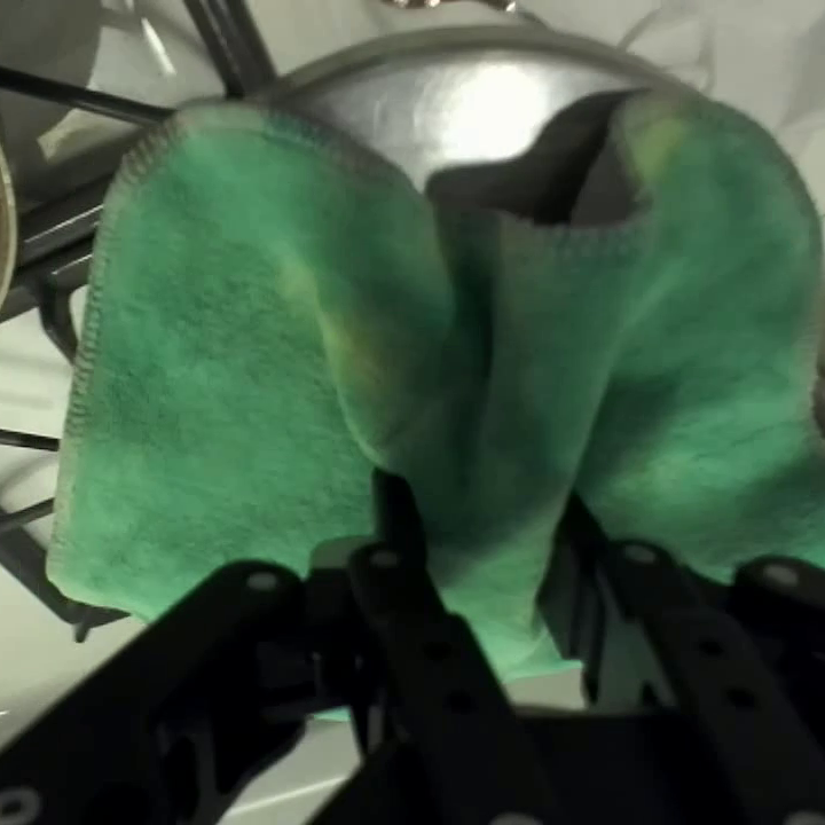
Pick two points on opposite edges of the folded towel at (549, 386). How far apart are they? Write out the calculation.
Real span ≈ 13.6 cm
Edges: (71, 399), (813, 379)
Span in the image = √((813 - 71)² + (399 - 379)²) = 742 px
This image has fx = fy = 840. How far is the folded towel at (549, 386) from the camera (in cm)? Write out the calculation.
Depth = focal length × real span / span in the image = 840 × 13.6 / 742 = 15.4 cm
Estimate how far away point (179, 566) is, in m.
0.171
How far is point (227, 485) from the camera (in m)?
0.161
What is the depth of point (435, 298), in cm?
13.8
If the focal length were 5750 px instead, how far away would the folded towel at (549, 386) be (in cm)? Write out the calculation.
Depth = focal length × real span / span in the image = 5750 × 13.6 / 742 = 105.4 cm
